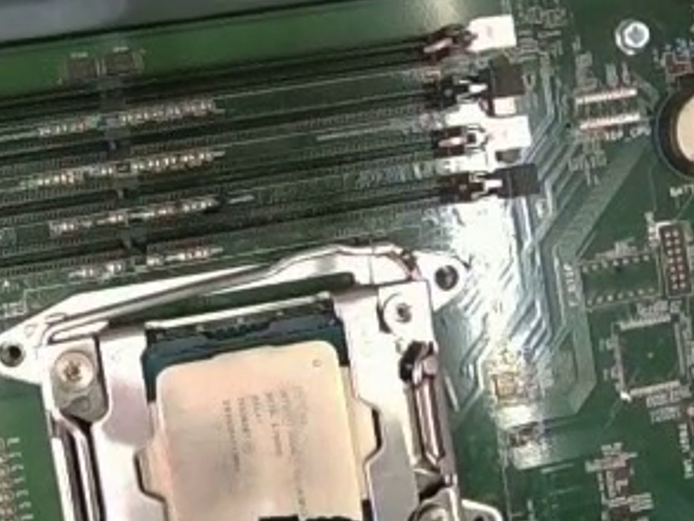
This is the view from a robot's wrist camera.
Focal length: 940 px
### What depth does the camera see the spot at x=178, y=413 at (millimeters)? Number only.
191

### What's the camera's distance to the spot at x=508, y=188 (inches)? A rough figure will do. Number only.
8

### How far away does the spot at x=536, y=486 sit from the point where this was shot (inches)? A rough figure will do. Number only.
9

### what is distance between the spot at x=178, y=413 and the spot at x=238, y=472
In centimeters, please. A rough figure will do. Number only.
2

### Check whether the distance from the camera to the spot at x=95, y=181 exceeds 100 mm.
Yes.

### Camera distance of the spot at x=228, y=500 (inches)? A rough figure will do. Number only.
8

